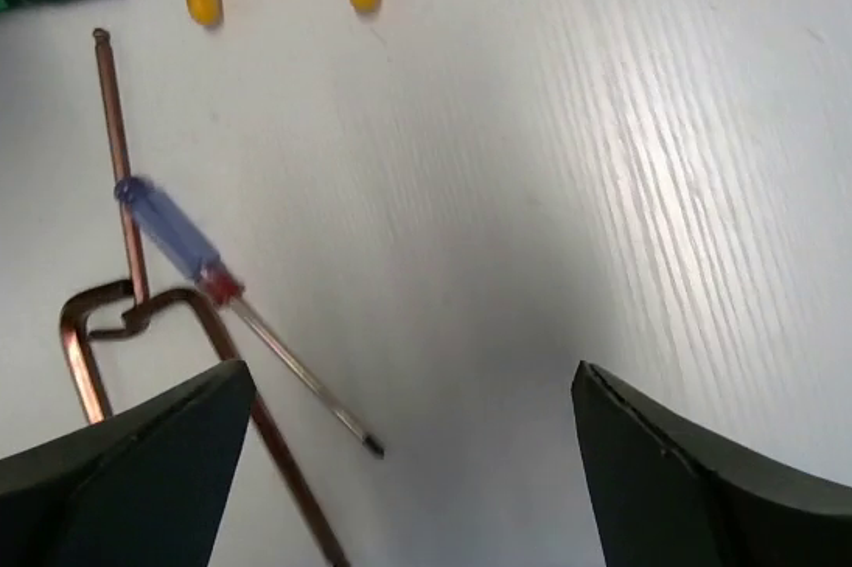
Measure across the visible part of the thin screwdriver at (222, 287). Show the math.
Physical size ≈ 16.8 cm
Endpoints: (125, 179), (371, 453)
Apparent size = sqrt((371 - 125)^2 + (453 - 179)^2) = 368 px
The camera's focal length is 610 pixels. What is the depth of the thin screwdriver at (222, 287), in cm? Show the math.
Depth = focal length * physical size / apparent size = 610 * 16.8 / 368 = 27.8 cm
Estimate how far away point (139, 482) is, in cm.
9.4
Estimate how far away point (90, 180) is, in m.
0.292
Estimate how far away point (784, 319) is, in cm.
23.1
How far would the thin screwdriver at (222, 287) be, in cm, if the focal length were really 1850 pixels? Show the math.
Depth = focal length * physical size / apparent size = 1850 * 16.8 / 368 = 84.5 cm
